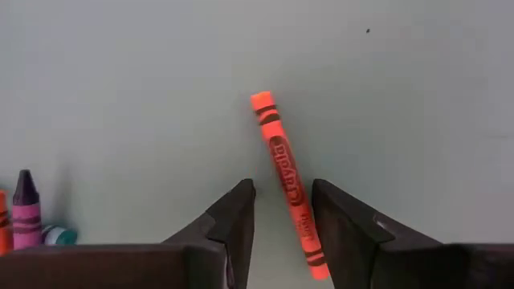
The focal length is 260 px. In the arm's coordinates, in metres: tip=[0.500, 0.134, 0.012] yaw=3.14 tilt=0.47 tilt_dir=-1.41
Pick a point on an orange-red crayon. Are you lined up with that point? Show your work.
Orange-red crayon: at (287, 177)
Spot straight below the gripper: (283, 192)
Gap right in the image: about 0.002 m
Gap up in the image: about 0.007 m
Image right, in the arm's axes = (cos(yaw), sin(yaw)) = (cos(3.14), sin(3.14)) = (-1.000, 0.002)
Image up, in the arm's axes = (-sin(yaw), cos(yaw)) = (-0.002, -1.000)
Move = gap right * image right + gap up * image up = 0.002 * (-1.000, 0.002) + 0.007 * (-0.002, -1.000) = (-0.002, -0.007) m
Goal = tip + move = (0.500, 0.134) + (-0.002, -0.007) = (0.498, 0.127) m
Length of the move = sqrt((-0.002)^2 + (-0.007)^2) = 0.007 m
Lined up (within 0.02 m)? 0.007 < 0.02, so yes
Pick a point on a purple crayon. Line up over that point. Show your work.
Purple crayon: at (26, 210)
Spot straight below the gripper: (283, 192)
Gap right in the image: about -0.100 m
Gap up in the image: about -0.006 m
Image right, in the arm's axes = (cos(yaw), sin(yaw)) = (cos(3.14), sin(3.14)) = (-1.000, 0.002)
Image up, in the arm's axes = (-sin(yaw), cos(yaw)) = (-0.002, -1.000)
Move = gap right * image right + gap up * image up = -0.100 * (-1.000, 0.002) + (-0.006) * (-0.002, -1.000) = (0.100, 0.006) m
Goal = tip + move = (0.500, 0.134) + (0.100, 0.006) = (0.600, 0.140) m
Length of the move = sqrt(0.100^2 + 0.006^2) = 0.100 m
Lined up before moving (within 0.02 m)? 0.100 >= 0.02, so no
